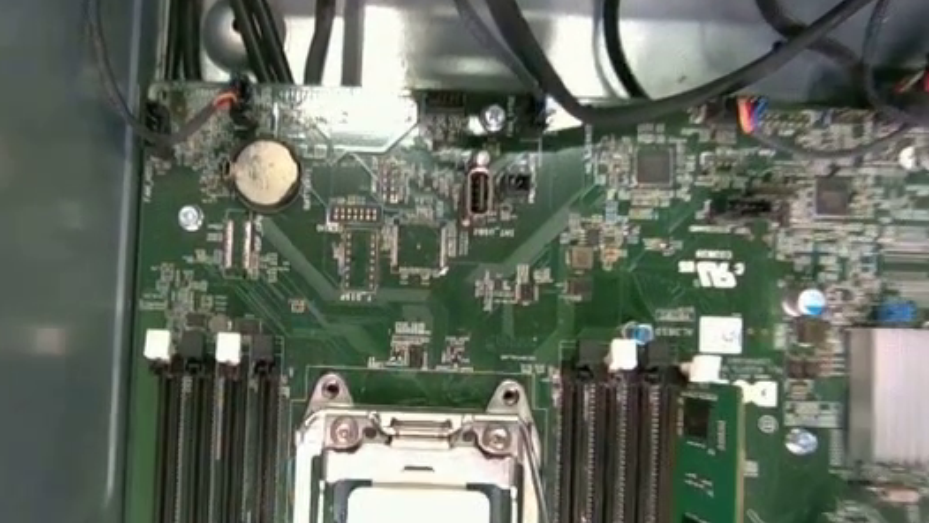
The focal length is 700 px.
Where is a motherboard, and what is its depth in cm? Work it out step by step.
Position in the image: (571, 361)
Endpoints: (133, 386), (913, 411)
Size in pixels = √((913 − 133)² + (411 − 386)²) = 780 px
True size ≈ 23.9 cm
Depth = focal length × true size / size in pixels = 700 × 23.9 / 780 = 21.4 cm
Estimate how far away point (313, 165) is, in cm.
22.2
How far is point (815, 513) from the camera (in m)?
0.218
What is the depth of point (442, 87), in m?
0.237
